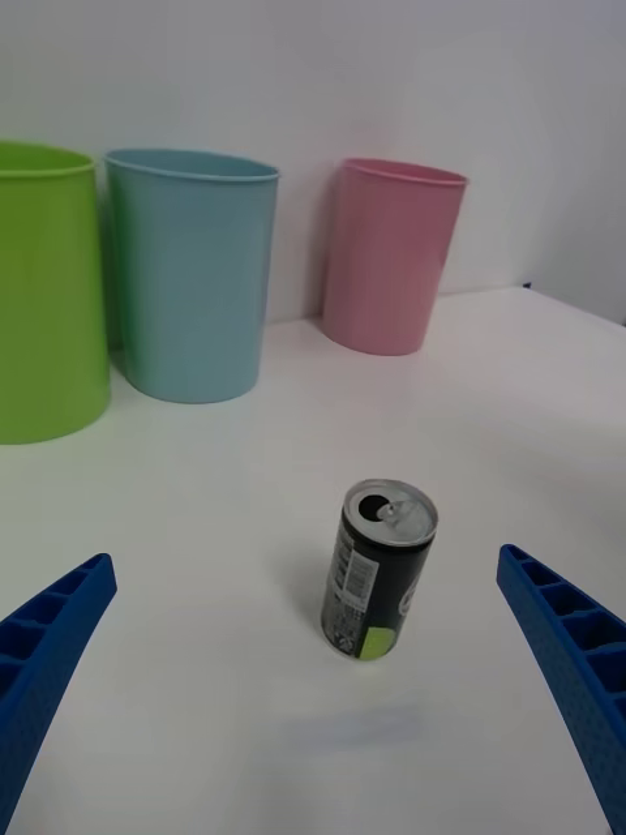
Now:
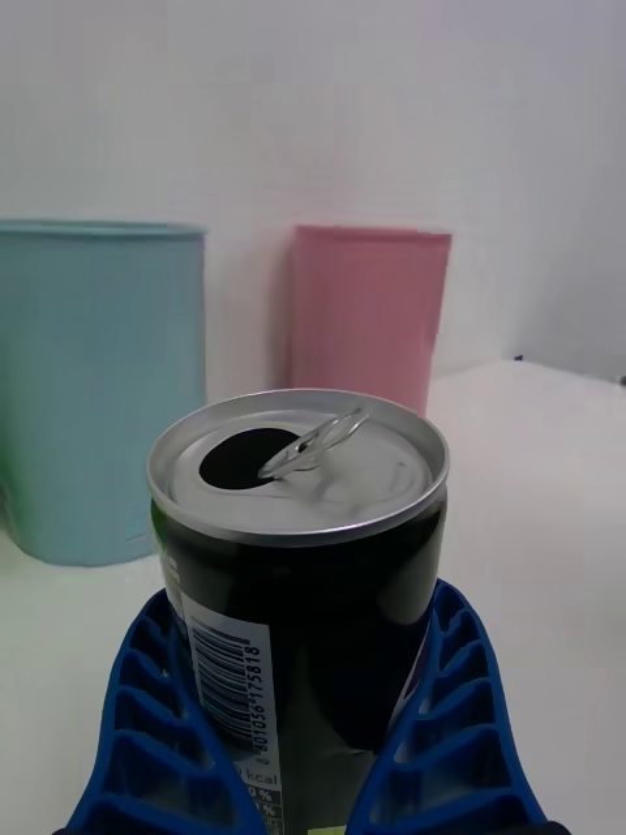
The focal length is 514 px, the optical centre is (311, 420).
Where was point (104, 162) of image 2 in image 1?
[200, 105]
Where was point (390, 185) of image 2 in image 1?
[425, 126]
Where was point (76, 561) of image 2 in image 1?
[173, 401]
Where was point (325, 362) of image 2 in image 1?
[354, 277]
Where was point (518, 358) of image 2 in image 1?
[526, 285]
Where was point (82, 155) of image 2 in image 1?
[185, 100]
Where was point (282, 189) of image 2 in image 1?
[334, 129]
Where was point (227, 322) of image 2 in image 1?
[280, 238]
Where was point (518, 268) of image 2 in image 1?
[535, 204]
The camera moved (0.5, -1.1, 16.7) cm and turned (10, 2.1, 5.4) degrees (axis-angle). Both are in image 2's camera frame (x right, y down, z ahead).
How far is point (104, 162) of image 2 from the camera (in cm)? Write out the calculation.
Same point in image 1: (200, 105)
Lens distortion: small
Corrected for the turn = (200, 105) rotated by (-10, -2.1, -5.4) degrees = (167, 227)
Shift in y = 227 - 162 = 65 px
Pixels from centre = 227 - 420 = -193 px
Depth = (focal length * move down - pixels from centre * move ahead) / shift = (514 * (-1.1) - (-193) * 16.7) / 65 = (-565.4 - (-3223.1)) / 65 = 2657.7 / 65 = 40.9 cm
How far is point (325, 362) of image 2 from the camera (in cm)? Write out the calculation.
Same point in image 1: (354, 277)
Lens distortion: small
Corrected for the turn = (354, 277) rotated by (-10, -2.1, -5.4) degrees = (325, 368)
Shift in y = 368 - 362 = 6 px, too small to triangulate
Estimated depth ≈ 51.1 cm
